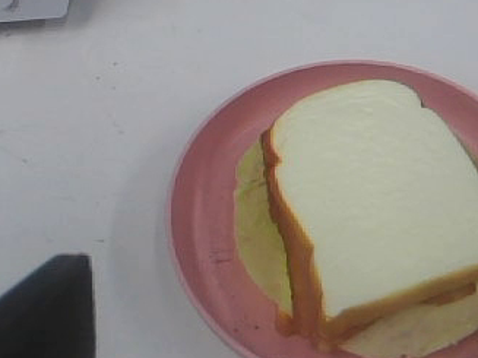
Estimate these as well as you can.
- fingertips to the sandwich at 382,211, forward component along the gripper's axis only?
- 8.7 inches.
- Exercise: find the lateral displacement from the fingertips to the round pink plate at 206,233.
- 1.9 inches left.
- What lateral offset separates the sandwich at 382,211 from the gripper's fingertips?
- 1.8 inches right.
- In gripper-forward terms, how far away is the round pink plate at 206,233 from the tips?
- 10.2 inches.
